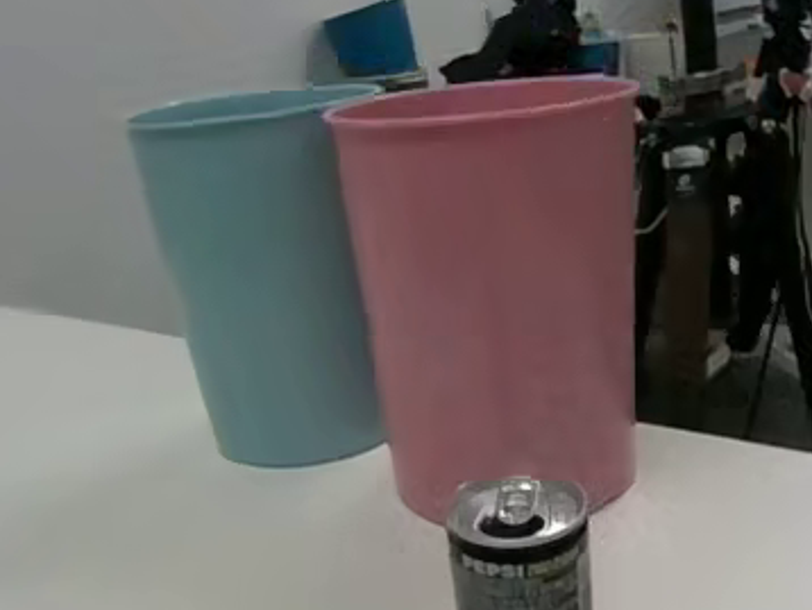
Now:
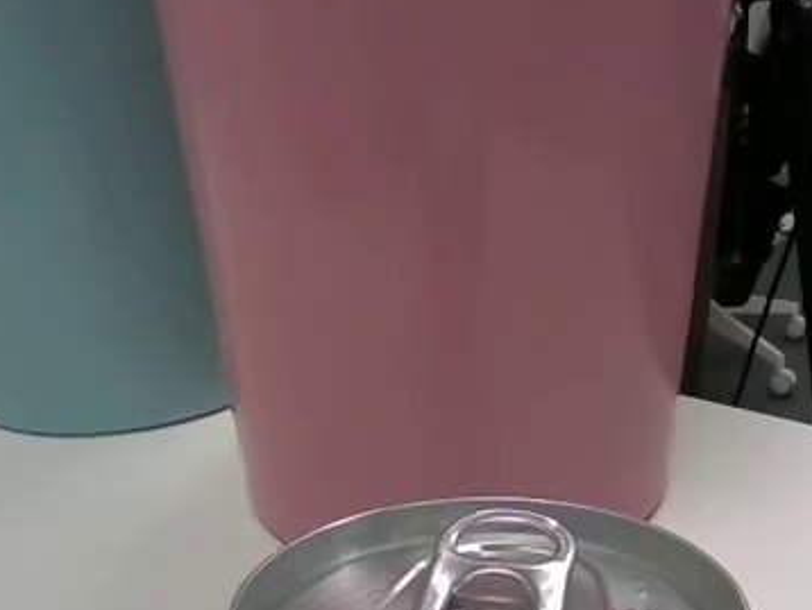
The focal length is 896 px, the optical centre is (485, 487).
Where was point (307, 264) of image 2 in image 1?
[434, 372]
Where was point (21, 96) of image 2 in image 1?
[274, 285]
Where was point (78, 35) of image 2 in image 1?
[304, 252]
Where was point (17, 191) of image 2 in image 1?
[269, 333]
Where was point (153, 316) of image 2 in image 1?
[337, 395]
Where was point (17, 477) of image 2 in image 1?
[266, 490]
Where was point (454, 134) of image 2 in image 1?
[500, 313]
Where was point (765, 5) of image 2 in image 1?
[739, 134]
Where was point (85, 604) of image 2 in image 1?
[322, 548]
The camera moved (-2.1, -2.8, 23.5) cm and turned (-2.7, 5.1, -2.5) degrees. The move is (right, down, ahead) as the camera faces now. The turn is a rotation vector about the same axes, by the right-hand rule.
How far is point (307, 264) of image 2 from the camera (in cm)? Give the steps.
Match in image 1: (434, 372)
Lens distortion: small
Corrected for the turn = (434, 372) rotated by (2.7, -5.1, 2.5) degrees = (359, 324)
Shift in y = 324 - 264 = 60 px
Pixels from centre = 324 - 487 = -163 px
Depth = (focal length × move down - pixels from centre × move ahead) / shift = (896 × (-2.8) - (-163) × 23.5) / 60 = (-2508.8 - (-3830.5)) / 60 = 1321.7 / 60 = 22.0 cm
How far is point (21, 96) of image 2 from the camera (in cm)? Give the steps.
Match in image 1: (274, 285)
Lens distortion: too large to triangulate
Depth by eye ≈ 27.8 cm
